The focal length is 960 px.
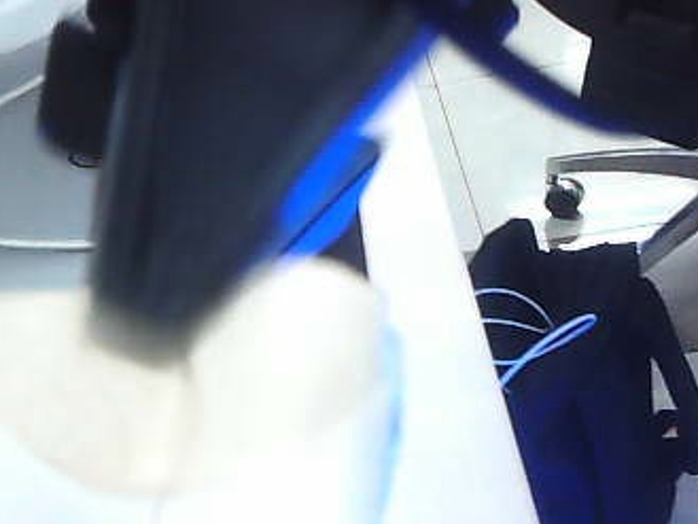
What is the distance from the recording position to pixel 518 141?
1779mm

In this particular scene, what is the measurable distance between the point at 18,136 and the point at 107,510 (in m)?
0.512

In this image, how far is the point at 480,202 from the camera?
1.653m

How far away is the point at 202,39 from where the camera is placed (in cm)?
12.1

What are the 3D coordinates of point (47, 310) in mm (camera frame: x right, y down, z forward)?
(-32, 5, 99)

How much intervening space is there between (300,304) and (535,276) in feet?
3.061

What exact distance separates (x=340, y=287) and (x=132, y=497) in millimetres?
30

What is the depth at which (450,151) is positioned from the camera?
1786 millimetres

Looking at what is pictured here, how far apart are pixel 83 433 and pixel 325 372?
0.024m

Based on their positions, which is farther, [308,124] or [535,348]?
[535,348]

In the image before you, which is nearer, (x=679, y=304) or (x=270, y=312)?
(x=270, y=312)

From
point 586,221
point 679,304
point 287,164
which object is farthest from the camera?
point 586,221

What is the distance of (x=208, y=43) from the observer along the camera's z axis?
12.1cm

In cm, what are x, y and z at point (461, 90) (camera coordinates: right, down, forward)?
(22.3, -34.4, 195.3)

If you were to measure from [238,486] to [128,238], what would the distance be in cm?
3.5

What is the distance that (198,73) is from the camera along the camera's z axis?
119 millimetres

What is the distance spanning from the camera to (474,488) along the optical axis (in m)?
0.349

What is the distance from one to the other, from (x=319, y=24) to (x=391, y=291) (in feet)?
1.053

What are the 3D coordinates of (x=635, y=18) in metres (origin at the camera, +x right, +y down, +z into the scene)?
(0.335, -0.288, 1.177)

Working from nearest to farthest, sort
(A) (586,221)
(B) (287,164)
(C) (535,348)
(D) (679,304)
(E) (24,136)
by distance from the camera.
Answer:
(B) (287,164) → (E) (24,136) → (C) (535,348) → (D) (679,304) → (A) (586,221)

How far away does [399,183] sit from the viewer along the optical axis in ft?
1.665

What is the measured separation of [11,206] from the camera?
0.495m

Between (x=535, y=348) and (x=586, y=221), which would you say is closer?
(x=535, y=348)
